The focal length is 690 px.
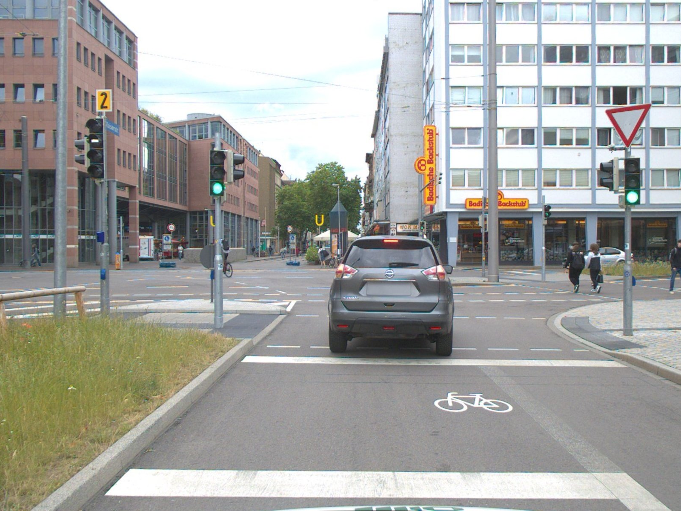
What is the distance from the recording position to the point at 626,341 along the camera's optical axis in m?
11.3

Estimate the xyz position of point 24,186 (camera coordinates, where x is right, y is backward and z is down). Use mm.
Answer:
(-22027, -49004, -4560)

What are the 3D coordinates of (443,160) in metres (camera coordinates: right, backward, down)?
(7.32, -48.59, -6.46)

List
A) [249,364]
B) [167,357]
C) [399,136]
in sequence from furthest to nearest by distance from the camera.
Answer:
[399,136]
[249,364]
[167,357]

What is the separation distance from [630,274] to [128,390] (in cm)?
2931

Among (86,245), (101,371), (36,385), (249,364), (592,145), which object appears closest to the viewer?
(36,385)

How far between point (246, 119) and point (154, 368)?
24319mm

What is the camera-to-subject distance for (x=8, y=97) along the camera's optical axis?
1999 inches

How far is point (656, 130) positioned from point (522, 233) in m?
12.1

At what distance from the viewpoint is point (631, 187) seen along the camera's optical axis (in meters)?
48.3

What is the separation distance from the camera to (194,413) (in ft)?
20.9

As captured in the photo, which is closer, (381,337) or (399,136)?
(381,337)

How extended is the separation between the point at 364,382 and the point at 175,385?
7.07 feet

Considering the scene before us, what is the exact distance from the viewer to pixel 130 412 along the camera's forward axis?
6042 mm

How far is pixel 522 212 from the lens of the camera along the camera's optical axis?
49.0 m

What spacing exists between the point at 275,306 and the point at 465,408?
10.1m

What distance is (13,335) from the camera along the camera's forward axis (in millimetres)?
6970

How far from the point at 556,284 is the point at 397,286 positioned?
20.5 m

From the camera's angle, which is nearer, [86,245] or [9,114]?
[9,114]

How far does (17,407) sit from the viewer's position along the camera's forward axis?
5126 mm

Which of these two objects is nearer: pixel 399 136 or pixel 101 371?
pixel 101 371

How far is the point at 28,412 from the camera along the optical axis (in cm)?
510

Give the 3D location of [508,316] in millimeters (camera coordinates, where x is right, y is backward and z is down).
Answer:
(3905, -15846, 1358)
